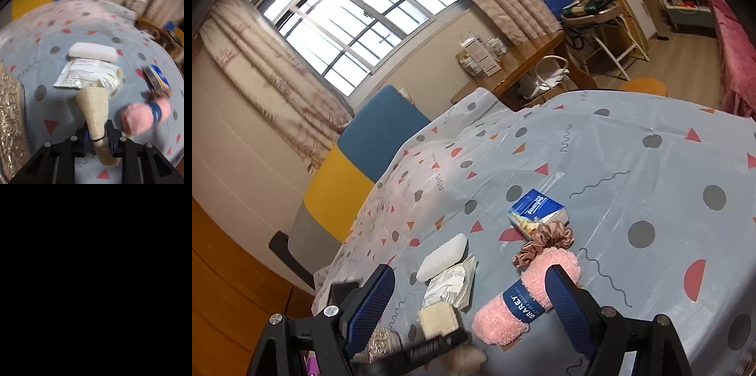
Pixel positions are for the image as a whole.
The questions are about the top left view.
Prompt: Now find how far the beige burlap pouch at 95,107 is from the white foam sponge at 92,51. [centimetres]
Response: roughly 12.8 cm

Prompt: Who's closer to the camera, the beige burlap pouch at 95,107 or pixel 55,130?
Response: The beige burlap pouch at 95,107, it seems.

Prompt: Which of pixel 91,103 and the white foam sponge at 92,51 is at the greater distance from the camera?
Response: the white foam sponge at 92,51

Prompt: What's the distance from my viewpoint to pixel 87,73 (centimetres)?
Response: 14.9 cm.

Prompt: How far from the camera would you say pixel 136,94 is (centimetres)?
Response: It's 17.7 cm away.

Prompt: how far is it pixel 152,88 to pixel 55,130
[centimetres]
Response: Looks like 24.7 cm.

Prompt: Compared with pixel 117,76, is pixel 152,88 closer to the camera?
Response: No

